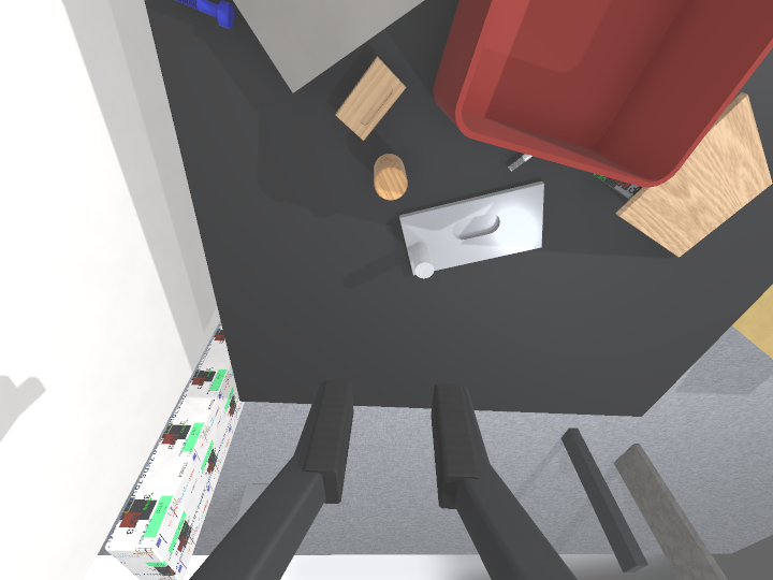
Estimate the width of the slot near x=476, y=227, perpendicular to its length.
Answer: 29 mm
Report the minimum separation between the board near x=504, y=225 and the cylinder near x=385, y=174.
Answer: 43 mm
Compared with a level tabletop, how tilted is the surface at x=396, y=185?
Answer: 0 deg
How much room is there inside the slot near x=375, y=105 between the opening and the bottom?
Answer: 3 mm
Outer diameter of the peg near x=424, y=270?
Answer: 24 mm
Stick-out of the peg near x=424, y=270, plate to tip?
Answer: 51 mm
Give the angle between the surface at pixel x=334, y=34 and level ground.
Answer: 28 deg
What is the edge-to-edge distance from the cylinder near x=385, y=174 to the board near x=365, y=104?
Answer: 28 mm
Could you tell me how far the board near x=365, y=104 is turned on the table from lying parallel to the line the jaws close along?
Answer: 48 deg
